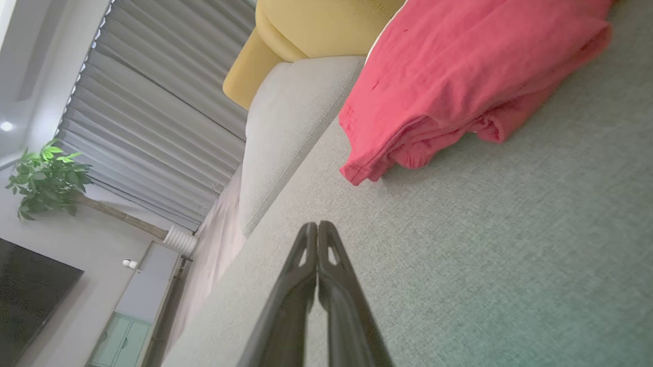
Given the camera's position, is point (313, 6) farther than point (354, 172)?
Yes

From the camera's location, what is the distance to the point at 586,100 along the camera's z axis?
5.82 inches

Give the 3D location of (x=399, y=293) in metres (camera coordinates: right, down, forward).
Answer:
(0.046, 0.070, 0.169)

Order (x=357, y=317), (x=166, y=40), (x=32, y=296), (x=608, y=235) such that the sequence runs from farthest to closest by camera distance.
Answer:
1. (x=166, y=40)
2. (x=32, y=296)
3. (x=608, y=235)
4. (x=357, y=317)

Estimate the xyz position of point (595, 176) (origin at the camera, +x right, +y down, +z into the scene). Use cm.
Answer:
(12.4, -0.3, 12.8)

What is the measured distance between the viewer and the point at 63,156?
2932 millimetres

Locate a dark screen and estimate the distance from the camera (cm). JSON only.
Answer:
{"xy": [7, 304], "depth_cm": 178.2}

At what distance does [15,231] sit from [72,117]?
5.023 feet

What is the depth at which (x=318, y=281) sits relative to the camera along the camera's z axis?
0.08 meters

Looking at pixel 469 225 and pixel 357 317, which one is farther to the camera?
pixel 469 225

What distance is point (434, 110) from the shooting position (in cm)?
15.4

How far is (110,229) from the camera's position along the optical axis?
3.04 metres

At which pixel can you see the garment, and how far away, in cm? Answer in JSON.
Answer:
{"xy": [471, 69], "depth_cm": 14.8}

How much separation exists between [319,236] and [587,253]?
11.7 centimetres

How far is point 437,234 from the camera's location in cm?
17.2

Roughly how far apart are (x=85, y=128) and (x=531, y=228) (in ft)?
14.55

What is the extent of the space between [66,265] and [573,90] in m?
3.47

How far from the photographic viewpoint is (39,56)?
272.1 centimetres

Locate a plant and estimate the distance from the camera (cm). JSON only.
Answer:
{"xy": [49, 178], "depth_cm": 272.5}

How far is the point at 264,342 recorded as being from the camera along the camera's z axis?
57 millimetres
